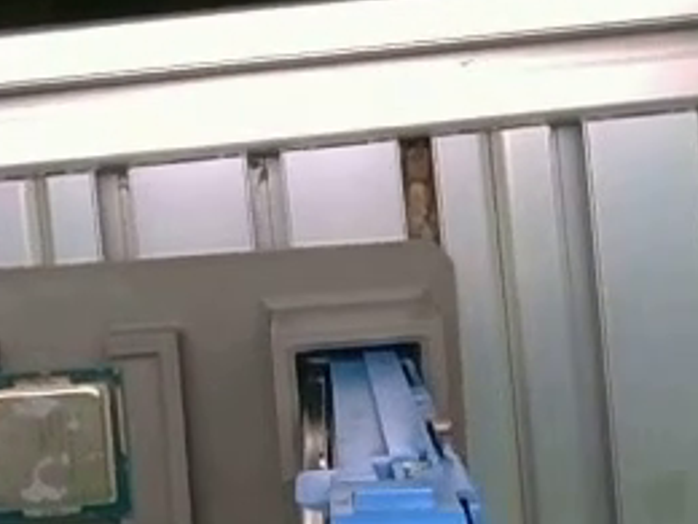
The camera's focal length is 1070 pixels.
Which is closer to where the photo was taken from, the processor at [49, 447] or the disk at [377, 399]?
The disk.
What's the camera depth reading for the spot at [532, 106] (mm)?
277 mm.
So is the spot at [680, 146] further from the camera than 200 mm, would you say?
Yes.
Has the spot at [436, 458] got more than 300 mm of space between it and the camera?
No.
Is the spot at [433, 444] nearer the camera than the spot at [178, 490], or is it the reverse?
The spot at [433, 444].
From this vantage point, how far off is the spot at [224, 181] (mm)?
275 mm.
